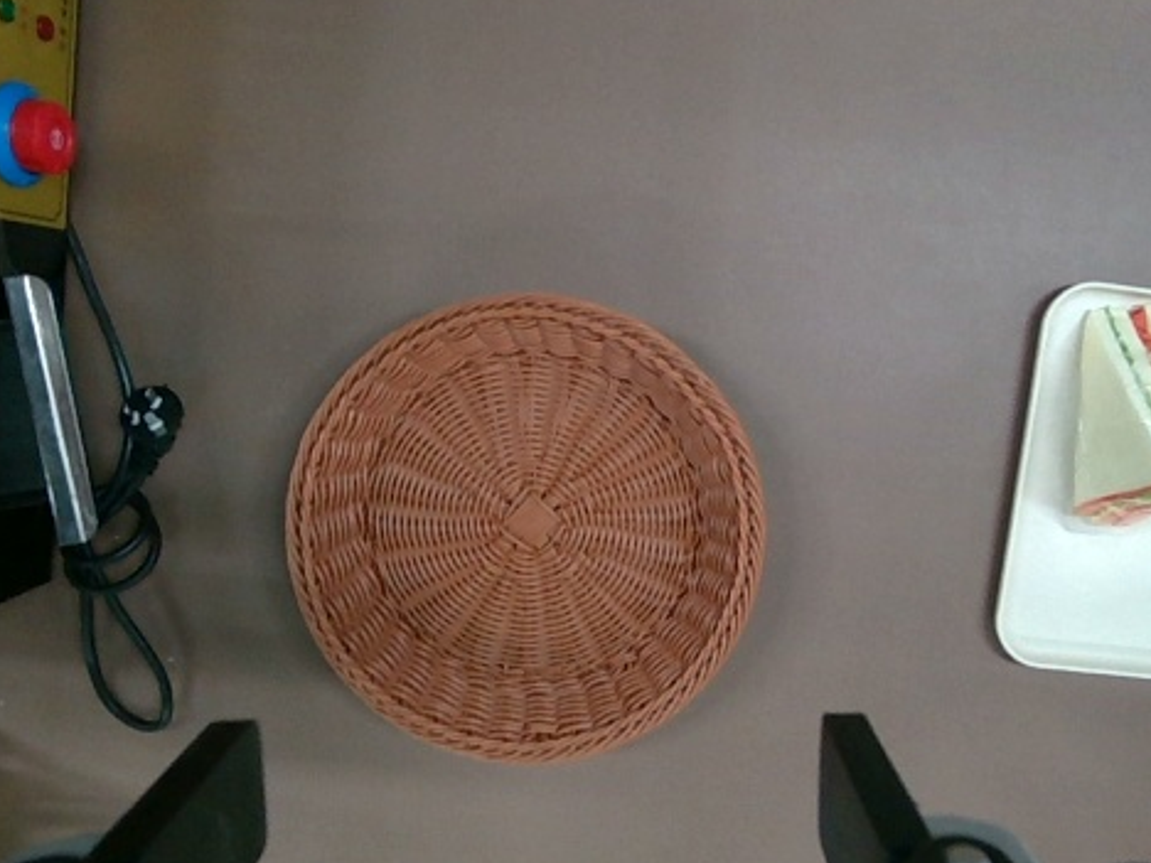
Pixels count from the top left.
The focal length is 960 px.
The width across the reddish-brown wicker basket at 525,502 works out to 11.4 inches.
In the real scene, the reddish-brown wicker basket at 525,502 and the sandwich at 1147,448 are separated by 15.3 inches, point to point.
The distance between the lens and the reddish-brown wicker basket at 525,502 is 24.7 inches.
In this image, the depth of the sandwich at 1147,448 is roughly 22.7 inches.
